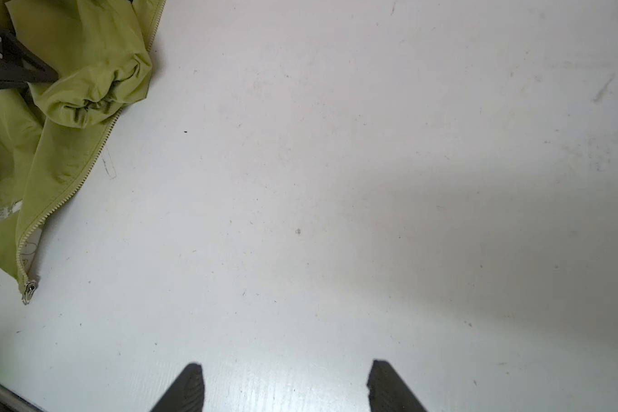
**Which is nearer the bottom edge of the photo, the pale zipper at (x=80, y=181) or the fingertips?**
the fingertips

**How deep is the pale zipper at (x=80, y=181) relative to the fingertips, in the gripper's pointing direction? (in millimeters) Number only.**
323

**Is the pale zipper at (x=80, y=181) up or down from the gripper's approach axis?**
down

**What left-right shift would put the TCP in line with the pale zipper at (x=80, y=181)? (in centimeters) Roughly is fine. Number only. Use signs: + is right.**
-27

